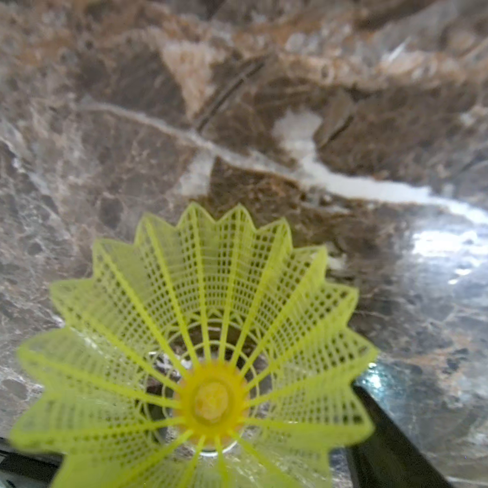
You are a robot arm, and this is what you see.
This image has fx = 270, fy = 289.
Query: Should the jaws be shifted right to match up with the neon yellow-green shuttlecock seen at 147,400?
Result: no
